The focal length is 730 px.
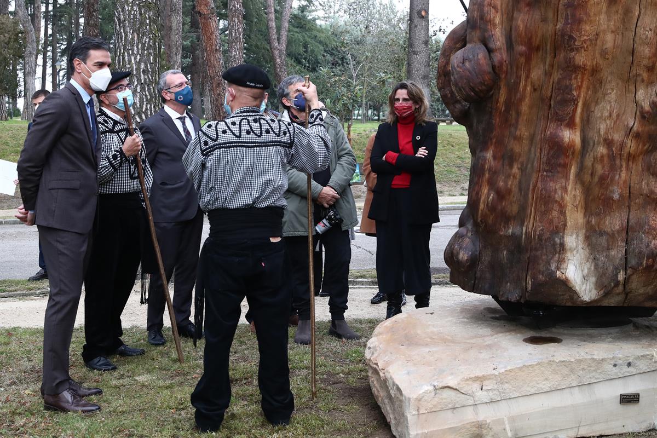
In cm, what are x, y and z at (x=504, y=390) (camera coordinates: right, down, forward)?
(85, 82, 351)

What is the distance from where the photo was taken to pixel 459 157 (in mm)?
21156

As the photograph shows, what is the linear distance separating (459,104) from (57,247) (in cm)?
246

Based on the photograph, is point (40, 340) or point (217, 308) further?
point (40, 340)

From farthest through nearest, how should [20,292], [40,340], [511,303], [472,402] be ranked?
[20,292] > [40,340] > [511,303] > [472,402]

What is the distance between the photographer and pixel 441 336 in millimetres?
4109

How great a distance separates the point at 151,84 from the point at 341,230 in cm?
375

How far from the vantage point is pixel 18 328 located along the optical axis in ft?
19.8

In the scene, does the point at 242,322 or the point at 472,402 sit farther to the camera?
the point at 242,322

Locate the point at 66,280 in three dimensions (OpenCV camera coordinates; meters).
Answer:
(-1.50, 0.35, 4.17)

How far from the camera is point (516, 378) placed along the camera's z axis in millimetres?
3512

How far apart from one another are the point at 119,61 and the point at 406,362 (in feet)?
19.2

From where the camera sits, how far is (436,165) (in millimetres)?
20438

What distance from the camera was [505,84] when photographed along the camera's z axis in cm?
390

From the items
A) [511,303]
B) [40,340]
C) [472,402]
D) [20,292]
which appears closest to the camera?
[472,402]

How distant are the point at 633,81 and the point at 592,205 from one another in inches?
25.6

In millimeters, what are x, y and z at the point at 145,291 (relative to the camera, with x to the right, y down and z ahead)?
(-1482, 587, 5910)

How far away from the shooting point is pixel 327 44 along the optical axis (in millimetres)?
38125

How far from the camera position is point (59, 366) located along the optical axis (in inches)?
164

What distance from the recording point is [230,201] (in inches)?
146

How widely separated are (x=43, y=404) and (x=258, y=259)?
1.63m

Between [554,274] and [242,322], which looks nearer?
[554,274]

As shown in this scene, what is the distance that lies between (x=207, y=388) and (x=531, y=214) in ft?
6.26
